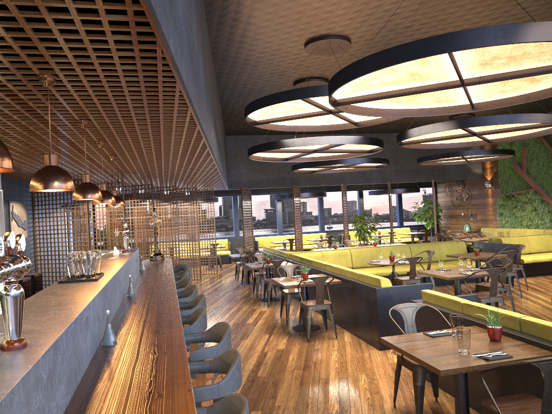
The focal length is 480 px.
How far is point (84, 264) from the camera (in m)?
3.65
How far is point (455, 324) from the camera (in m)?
3.76
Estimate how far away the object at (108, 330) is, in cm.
285.5
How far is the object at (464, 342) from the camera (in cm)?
340.4
